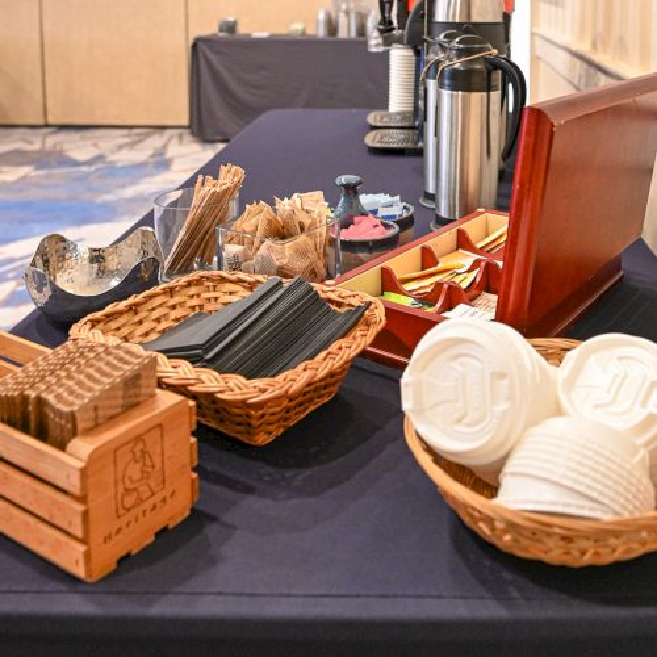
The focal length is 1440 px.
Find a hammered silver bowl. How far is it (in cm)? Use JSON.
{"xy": [91, 273], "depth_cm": 168.7}
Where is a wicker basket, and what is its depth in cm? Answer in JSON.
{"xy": [234, 390], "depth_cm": 126.2}
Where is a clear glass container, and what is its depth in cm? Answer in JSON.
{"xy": [283, 252], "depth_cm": 156.4}
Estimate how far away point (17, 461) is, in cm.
115.9
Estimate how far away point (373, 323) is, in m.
1.398
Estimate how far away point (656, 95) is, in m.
1.609
